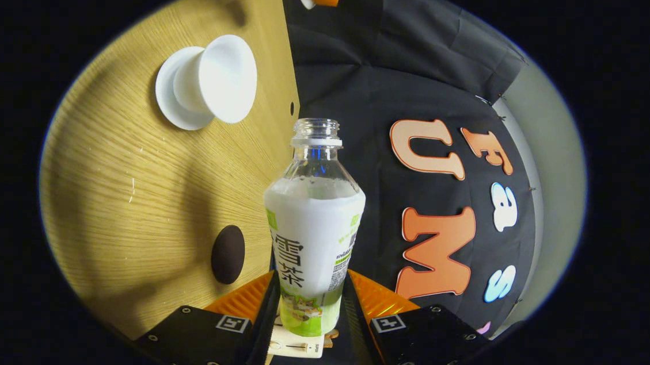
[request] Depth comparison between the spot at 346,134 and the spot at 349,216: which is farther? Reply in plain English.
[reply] Between the spot at 346,134 and the spot at 349,216, the one lying at greater depth is the spot at 346,134.
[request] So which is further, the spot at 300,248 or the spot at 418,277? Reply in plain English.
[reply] Ranking the spot at 300,248 and the spot at 418,277 by depth, the farther comes out as the spot at 418,277.
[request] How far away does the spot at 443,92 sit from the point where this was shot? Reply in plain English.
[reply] The spot at 443,92 lies at roughly 642mm from the camera.
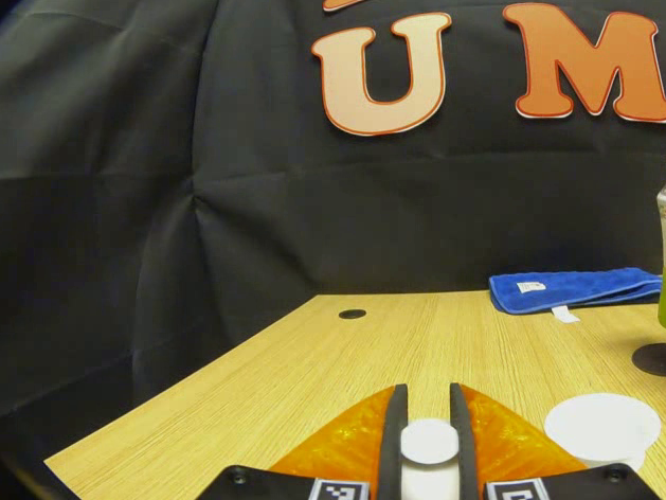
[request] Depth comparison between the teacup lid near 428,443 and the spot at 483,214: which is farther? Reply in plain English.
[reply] Between the teacup lid near 428,443 and the spot at 483,214, the one lying at greater depth is the spot at 483,214.
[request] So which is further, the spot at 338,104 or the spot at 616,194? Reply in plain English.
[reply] Ranking the spot at 338,104 and the spot at 616,194 by depth, the farther comes out as the spot at 338,104.
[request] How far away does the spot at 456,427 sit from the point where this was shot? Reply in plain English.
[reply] The spot at 456,427 lies at roughly 103mm from the camera.
